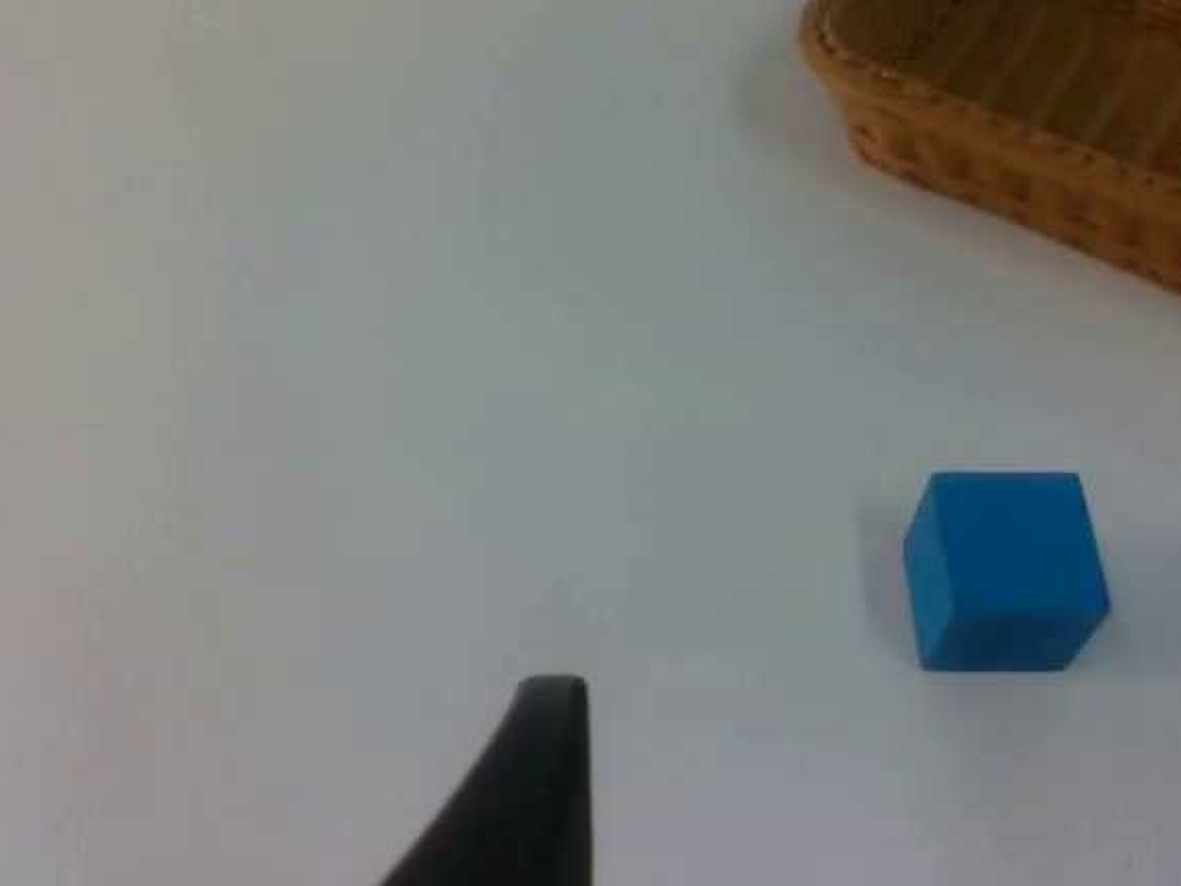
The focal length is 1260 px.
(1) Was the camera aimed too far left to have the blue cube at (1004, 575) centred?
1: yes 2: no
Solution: 1
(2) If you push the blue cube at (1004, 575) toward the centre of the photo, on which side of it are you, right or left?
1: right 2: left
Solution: 1
